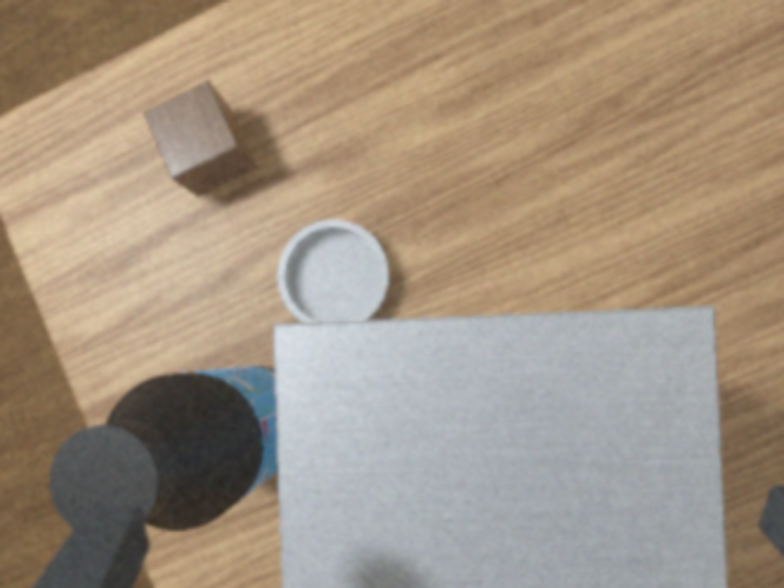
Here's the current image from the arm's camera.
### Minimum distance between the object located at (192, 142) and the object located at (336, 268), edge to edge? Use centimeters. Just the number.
4.3

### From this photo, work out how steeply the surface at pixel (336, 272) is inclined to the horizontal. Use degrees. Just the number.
0

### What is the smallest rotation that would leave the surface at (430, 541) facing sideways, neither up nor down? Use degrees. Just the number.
90

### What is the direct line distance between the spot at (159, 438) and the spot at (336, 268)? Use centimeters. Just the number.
15.9

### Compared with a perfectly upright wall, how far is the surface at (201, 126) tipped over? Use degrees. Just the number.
90

